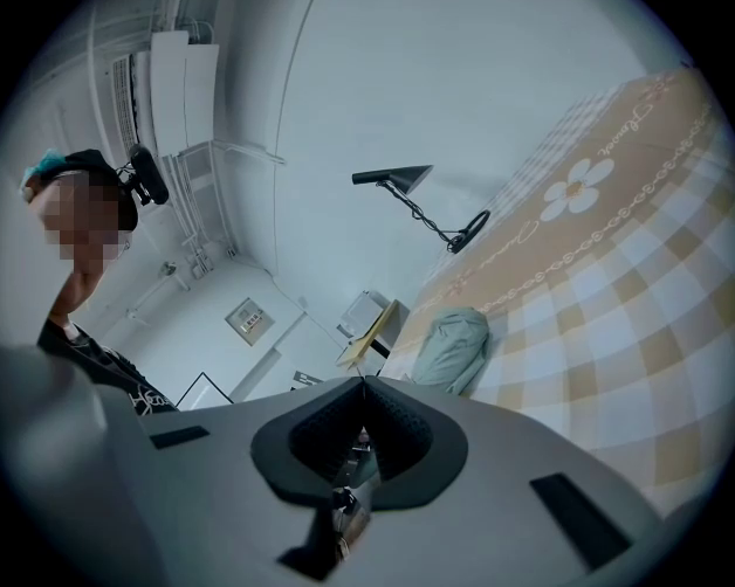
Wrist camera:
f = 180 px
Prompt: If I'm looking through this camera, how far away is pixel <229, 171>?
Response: ~138.1 centimetres

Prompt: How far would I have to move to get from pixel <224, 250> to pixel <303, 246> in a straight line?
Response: ~178.4 centimetres

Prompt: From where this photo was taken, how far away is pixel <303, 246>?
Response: ~160.8 centimetres

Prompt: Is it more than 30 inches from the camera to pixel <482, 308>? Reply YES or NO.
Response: NO

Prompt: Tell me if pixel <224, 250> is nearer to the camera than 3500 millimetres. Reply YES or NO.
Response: YES

